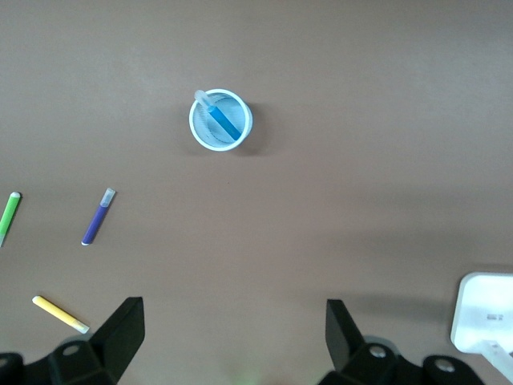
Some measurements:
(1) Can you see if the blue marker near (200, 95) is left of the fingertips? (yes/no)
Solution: Yes.
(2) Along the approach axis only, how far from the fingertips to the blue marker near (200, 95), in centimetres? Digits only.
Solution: 30.2
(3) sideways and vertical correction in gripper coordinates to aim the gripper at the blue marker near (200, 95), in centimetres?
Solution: left: 6.9, up: 16.6
